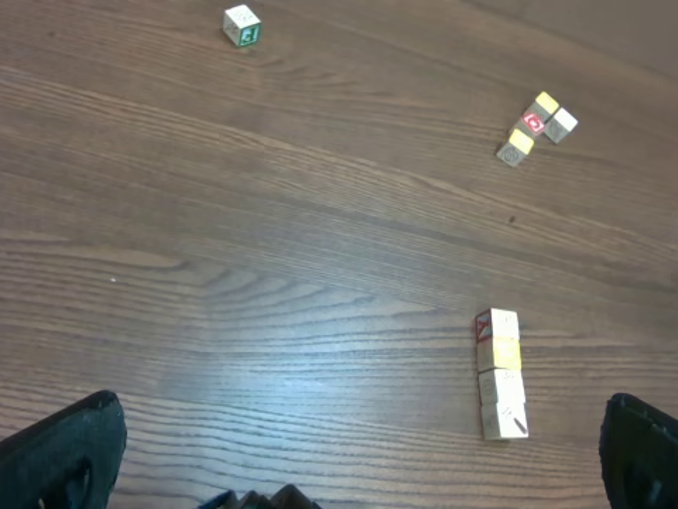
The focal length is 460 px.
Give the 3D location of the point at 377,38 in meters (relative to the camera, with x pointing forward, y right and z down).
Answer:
(0.620, 0.053, -0.292)

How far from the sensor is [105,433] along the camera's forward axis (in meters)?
0.09

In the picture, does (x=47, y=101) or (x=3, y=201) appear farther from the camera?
(x=47, y=101)

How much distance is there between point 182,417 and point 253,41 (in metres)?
0.42

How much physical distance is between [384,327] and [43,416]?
288 mm

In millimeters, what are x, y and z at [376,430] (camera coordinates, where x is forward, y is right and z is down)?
(407, 34, 157)

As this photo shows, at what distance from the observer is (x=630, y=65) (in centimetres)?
78.1

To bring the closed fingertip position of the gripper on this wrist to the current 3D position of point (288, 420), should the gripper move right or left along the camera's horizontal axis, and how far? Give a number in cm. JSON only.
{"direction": "left", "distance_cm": 4.5}

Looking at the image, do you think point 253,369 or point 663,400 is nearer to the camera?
point 253,369

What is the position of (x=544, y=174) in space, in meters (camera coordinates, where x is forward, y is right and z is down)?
(0.605, 0.276, -0.107)

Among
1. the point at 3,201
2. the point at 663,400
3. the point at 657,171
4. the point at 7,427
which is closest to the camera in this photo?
the point at 7,427

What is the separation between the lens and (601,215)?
1.982 feet

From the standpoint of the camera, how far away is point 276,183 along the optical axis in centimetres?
48.1

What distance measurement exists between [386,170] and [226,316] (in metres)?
0.25

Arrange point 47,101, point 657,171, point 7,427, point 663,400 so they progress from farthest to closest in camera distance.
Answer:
point 657,171, point 663,400, point 47,101, point 7,427

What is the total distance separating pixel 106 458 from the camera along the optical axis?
0.09 metres

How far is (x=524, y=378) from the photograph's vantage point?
1.542 ft

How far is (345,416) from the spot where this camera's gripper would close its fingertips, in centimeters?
32.8

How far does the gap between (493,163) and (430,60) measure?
176mm

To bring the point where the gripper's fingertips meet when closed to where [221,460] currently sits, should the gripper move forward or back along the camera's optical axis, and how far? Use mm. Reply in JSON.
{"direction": "forward", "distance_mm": 269}

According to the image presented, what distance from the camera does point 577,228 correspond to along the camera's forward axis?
0.58m

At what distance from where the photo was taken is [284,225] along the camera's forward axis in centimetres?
46.4

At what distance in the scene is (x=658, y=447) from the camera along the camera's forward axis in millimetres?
74

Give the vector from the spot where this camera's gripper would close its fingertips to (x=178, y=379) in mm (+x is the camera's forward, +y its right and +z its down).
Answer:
(285, -134, 69)

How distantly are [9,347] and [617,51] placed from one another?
3.101ft

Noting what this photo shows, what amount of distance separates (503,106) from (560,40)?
233 millimetres

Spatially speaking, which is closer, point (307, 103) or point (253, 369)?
point (253, 369)
